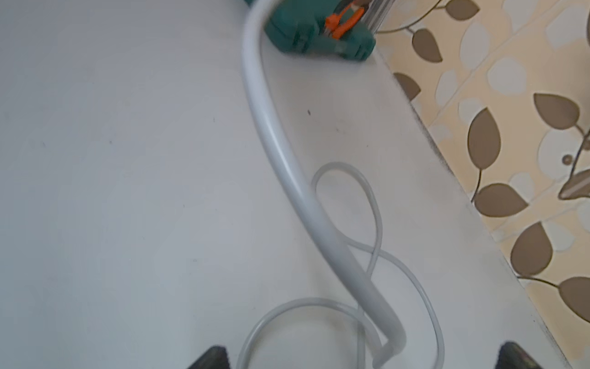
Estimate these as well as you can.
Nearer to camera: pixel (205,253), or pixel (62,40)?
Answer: Of pixel (205,253) and pixel (62,40), the one in front from the camera's view is pixel (205,253).
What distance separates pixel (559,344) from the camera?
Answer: The distance from the camera to pixel (559,344) is 465 millimetres.
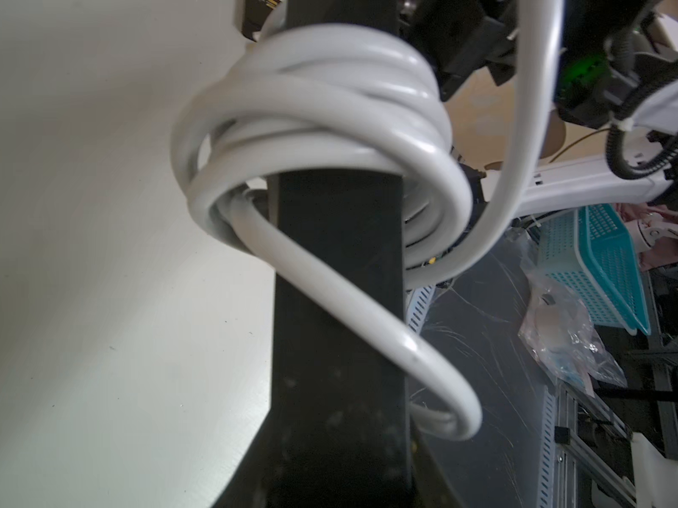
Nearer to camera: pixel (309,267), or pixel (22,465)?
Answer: Of pixel (309,267) and pixel (22,465), the one in front from the camera's view is pixel (309,267).
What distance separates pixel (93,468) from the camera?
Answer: The distance from the camera to pixel (93,468) is 243 millimetres.
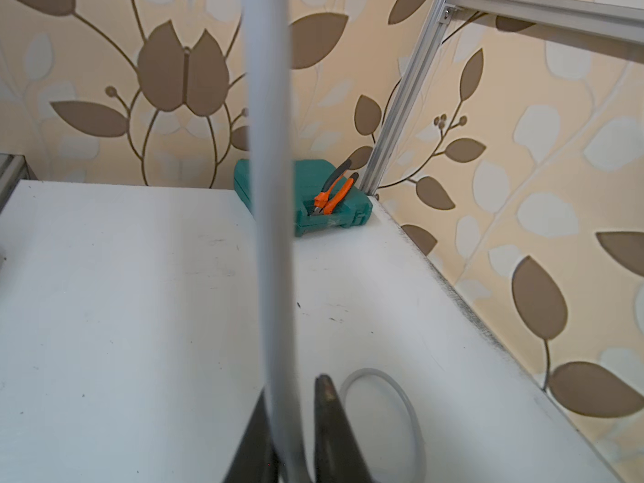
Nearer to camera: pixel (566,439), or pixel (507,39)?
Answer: Of pixel (566,439) and pixel (507,39), the one in front from the camera's view is pixel (566,439).
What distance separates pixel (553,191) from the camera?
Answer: The distance from the camera to pixel (553,191) is 473 millimetres.
